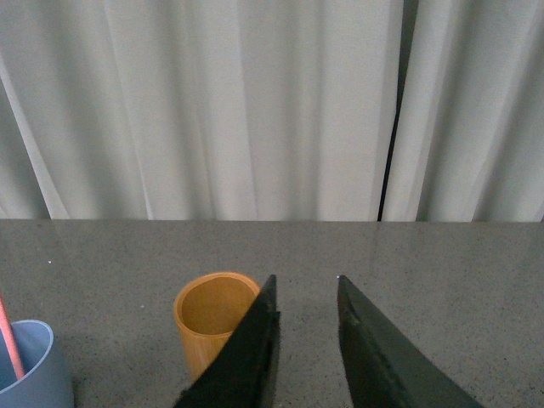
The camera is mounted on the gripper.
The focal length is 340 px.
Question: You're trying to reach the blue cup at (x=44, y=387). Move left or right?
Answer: left

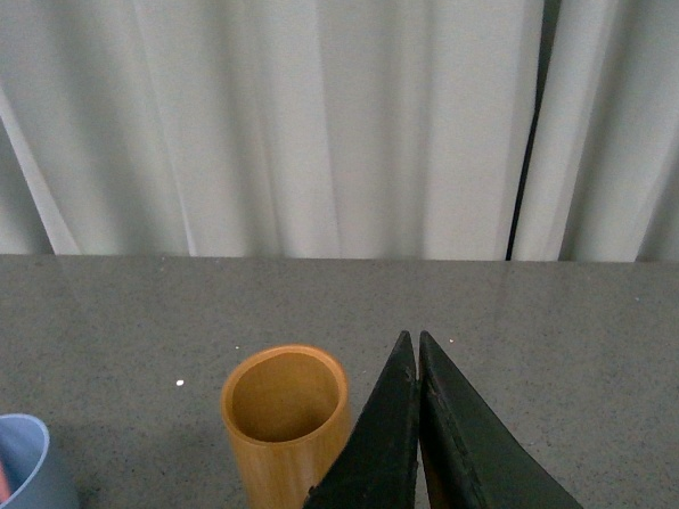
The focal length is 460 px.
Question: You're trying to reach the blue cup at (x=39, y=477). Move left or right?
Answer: left

